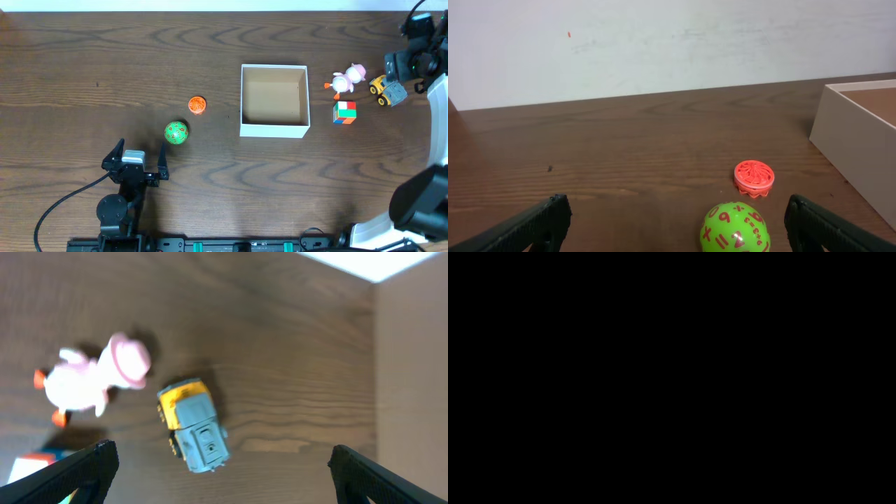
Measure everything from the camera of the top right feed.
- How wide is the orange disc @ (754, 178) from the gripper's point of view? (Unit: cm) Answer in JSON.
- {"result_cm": 5.0}
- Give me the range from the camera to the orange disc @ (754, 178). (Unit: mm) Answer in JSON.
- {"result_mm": 299}
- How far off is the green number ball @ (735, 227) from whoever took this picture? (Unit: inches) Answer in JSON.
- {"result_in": 7.8}
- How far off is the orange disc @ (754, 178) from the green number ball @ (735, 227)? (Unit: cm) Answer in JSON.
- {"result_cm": 11.6}
